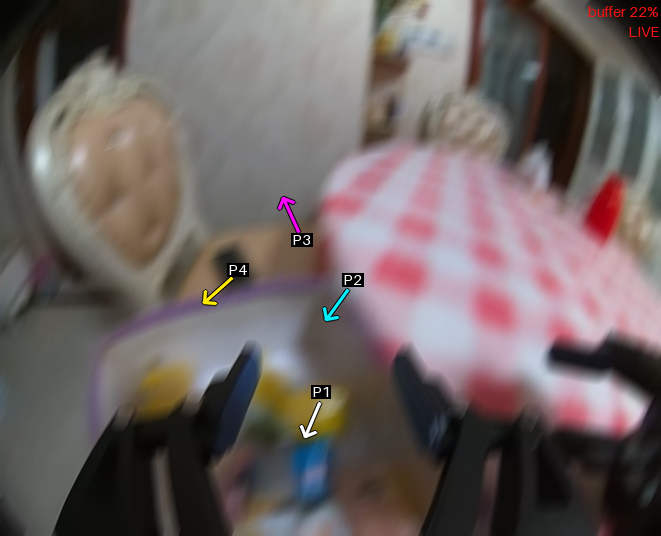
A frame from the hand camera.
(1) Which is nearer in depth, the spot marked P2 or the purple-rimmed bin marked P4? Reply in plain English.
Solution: The purple-rimmed bin marked P4.
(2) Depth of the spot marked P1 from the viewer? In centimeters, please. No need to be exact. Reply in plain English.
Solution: 20 cm or so.
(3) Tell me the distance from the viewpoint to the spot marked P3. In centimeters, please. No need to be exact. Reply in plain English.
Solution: Looks like 113 cm.
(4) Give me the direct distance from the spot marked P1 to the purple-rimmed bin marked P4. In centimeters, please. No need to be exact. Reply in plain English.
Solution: Roughly 15 cm in a straight line.
